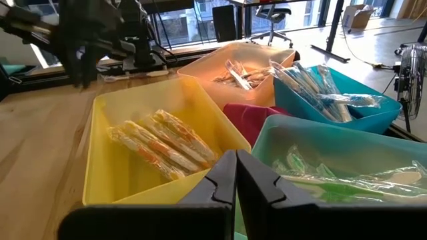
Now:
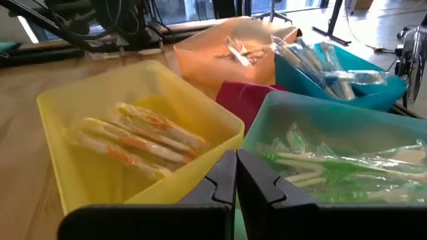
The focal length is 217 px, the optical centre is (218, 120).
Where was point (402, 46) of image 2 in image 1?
[400, 63]
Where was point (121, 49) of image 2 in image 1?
[126, 72]
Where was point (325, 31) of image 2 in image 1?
[324, 48]
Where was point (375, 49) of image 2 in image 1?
[374, 66]
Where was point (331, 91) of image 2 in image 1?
[329, 113]
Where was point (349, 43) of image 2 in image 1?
[348, 60]
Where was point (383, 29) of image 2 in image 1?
[381, 46]
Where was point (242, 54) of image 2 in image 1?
[243, 77]
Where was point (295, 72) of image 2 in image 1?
[293, 95]
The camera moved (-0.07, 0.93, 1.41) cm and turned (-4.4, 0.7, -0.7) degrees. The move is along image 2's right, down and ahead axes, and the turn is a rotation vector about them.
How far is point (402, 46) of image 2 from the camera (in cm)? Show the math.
In image 1: (400, 63)
Lens distortion: small
Without the rotation = (400, 63) rotated by (4.4, -0.7, 0.7) degrees = (400, 48)
Shift in x = 400 - 402 = -2 px, too small to triangulate
Estimated depth ≈ 153.3 cm
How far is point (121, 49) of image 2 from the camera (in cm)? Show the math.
In image 1: (126, 72)
Lens distortion: small
Without the rotation = (126, 72) rotated by (4.4, -0.7, 0.7) degrees = (122, 53)
Shift in y = 53 - 49 = 4 px, too small to triangulate
Estimated depth ≈ 58.4 cm
